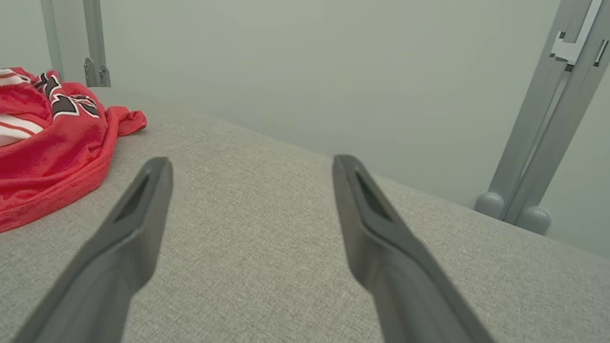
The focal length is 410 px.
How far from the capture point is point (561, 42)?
55.6cm

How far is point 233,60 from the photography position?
2.514 feet

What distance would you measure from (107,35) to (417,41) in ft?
2.308

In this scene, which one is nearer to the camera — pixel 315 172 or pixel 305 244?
pixel 305 244

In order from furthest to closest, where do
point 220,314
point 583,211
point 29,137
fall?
point 583,211
point 29,137
point 220,314

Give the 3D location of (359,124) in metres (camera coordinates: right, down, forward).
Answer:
(0.091, -0.082, 0.712)

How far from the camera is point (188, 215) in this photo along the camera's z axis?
1.051 feet

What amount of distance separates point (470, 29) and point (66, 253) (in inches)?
22.46

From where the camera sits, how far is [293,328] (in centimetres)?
24.9

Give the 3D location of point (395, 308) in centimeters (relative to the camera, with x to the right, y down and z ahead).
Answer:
(1.5, 2.4, 7.5)

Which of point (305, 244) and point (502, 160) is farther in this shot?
point (502, 160)

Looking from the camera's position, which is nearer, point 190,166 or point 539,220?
point 190,166

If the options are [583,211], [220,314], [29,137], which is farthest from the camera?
[583,211]

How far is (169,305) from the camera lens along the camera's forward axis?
0.810 ft

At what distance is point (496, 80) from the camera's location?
604 mm

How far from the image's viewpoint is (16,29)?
0.767 metres

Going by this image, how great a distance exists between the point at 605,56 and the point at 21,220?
670 millimetres

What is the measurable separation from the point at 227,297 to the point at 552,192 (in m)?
0.558

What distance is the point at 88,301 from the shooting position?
63 millimetres

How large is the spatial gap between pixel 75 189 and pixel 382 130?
50.7 cm

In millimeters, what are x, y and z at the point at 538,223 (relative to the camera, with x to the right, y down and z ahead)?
(344, 75, 668)

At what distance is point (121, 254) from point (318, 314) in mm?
206

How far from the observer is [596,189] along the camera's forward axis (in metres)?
0.613
